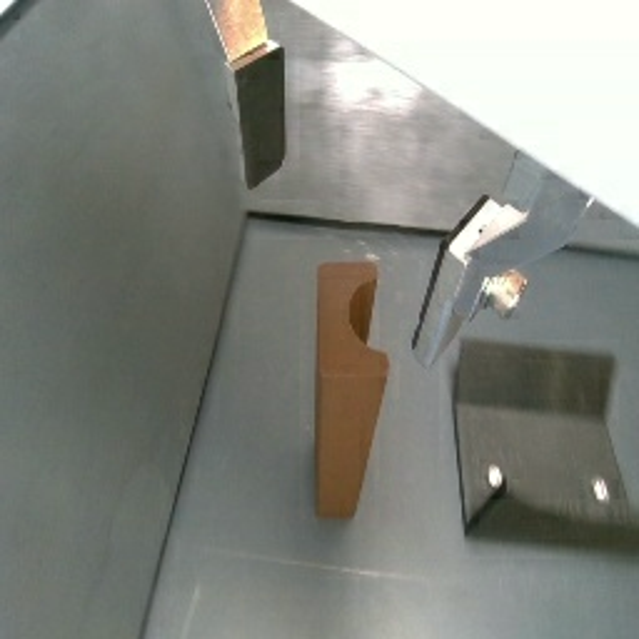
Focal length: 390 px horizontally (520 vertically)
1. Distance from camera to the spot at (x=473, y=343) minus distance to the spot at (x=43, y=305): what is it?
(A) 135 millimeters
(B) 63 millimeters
B
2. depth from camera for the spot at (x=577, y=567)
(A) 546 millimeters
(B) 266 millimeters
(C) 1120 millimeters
B
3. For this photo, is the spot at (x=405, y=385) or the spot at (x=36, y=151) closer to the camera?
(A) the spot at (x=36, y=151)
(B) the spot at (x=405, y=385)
A
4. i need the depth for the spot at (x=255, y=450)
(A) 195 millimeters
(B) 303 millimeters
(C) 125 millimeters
B
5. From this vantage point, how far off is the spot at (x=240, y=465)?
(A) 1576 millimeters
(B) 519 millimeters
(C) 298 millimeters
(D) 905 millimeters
C
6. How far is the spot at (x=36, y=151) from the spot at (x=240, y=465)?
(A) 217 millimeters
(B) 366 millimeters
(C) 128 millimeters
A
